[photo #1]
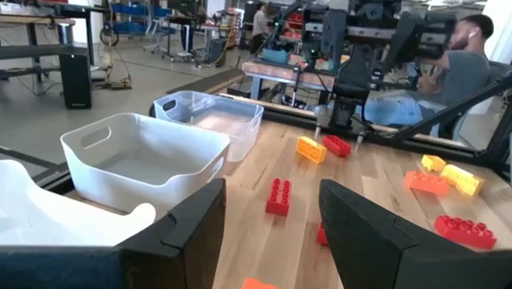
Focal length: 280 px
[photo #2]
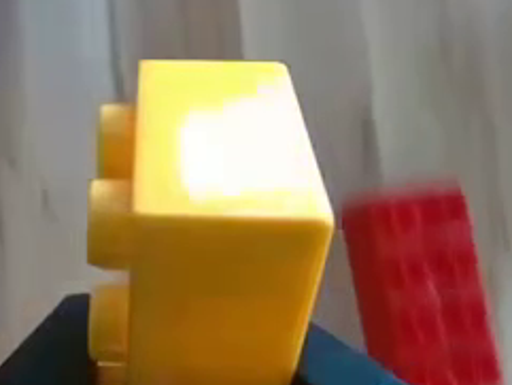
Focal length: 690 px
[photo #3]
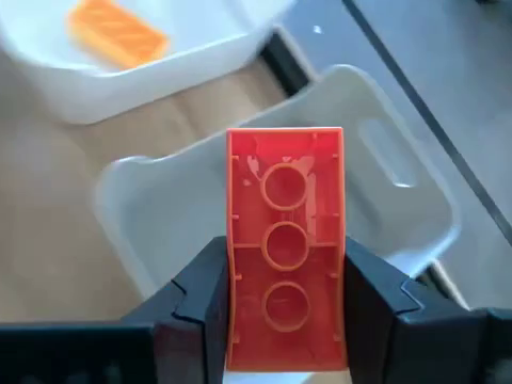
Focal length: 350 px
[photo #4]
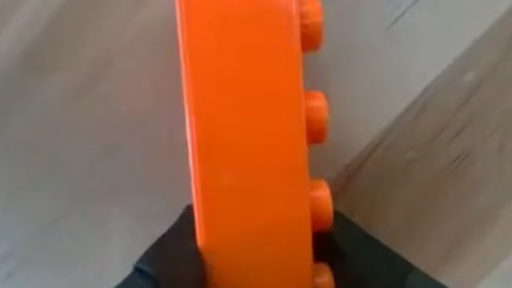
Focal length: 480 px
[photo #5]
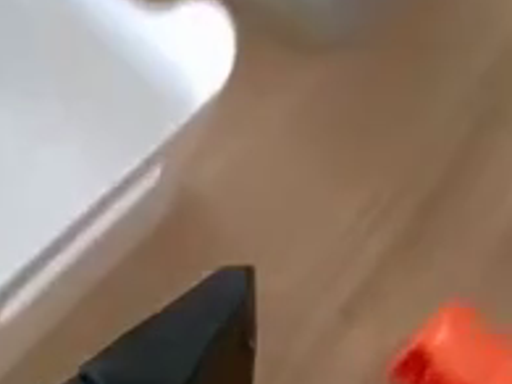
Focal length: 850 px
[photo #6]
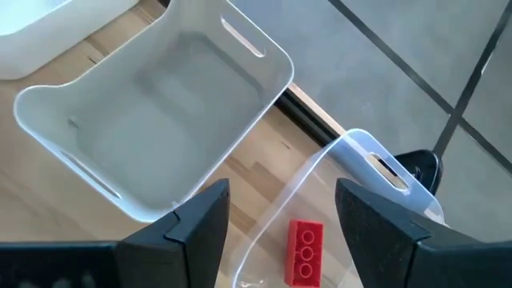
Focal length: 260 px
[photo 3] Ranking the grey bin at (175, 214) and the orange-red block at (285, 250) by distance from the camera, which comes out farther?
Seen from the camera, of the grey bin at (175, 214) and the orange-red block at (285, 250) the further one is the grey bin.
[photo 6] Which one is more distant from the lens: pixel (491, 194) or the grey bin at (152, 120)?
Looking at pixel (491, 194) and the grey bin at (152, 120), the one further back is pixel (491, 194).
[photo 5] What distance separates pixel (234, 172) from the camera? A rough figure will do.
Looking through the camera, pixel (234, 172) is about 1 foot away.
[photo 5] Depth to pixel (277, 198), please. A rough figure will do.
The camera sees pixel (277, 198) at a depth of 1 foot.
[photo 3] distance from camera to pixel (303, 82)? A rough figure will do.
The camera is separated from pixel (303, 82) by 1 foot.
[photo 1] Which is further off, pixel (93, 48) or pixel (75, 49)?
Seen from the camera, of pixel (93, 48) and pixel (75, 49) the further one is pixel (93, 48).
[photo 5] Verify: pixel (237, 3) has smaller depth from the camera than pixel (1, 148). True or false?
false
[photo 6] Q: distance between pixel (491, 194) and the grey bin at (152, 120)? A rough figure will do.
A straight line from pixel (491, 194) to the grey bin at (152, 120) would be 7 feet long.
